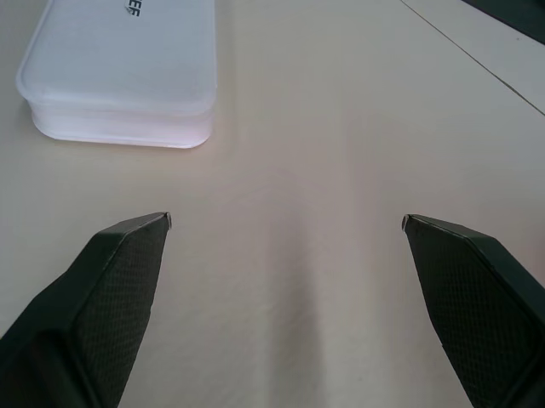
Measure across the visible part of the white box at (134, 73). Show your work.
True span ≈ 7.7 cm
Edge pixels: (18, 73), (215, 73)
Apparent span = 215 - 18 = 197 px
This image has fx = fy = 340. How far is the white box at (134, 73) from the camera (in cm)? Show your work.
Depth = focal length * true span / apparent span = 340 * 7.7 / 197 = 13.3 cm
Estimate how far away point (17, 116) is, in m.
0.15
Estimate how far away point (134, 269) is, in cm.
7.4
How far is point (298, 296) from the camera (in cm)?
14.0
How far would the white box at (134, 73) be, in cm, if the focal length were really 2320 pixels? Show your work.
Depth = focal length * true span / apparent span = 2320 * 7.7 / 197 = 90.7 cm
